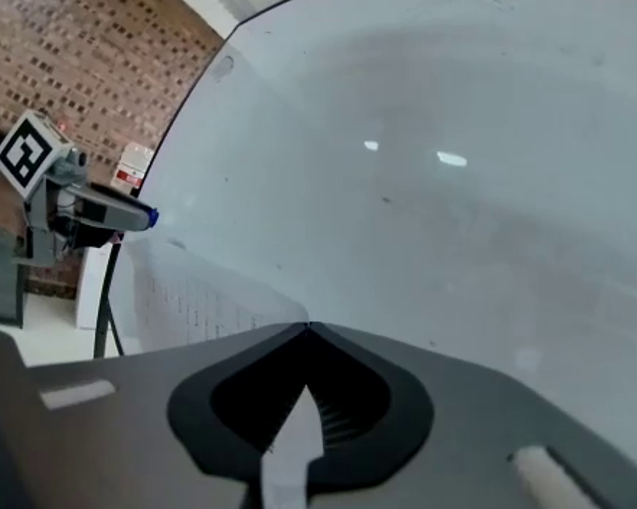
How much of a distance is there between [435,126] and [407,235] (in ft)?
0.27

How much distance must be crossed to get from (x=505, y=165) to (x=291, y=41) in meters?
0.34

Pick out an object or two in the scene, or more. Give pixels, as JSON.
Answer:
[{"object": "sheet", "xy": [192, 300]}]

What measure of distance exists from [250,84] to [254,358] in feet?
1.19

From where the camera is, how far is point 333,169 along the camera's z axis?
165mm

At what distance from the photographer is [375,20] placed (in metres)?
0.16

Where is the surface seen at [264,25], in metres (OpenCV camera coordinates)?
(-0.113, -0.485, 0.301)

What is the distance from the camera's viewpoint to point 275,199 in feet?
0.63

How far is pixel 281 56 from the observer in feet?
0.78

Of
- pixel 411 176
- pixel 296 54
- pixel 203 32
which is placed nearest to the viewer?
pixel 411 176

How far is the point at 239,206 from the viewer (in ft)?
0.71

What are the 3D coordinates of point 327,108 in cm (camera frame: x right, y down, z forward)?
(1.0, -13.8, 17.8)

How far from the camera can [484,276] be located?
10.5cm

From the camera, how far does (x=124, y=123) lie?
96.6 centimetres

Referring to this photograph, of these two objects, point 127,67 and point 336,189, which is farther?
point 127,67

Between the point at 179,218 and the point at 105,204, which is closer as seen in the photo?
the point at 105,204

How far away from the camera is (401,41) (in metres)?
0.14

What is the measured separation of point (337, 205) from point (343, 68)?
15.7 centimetres
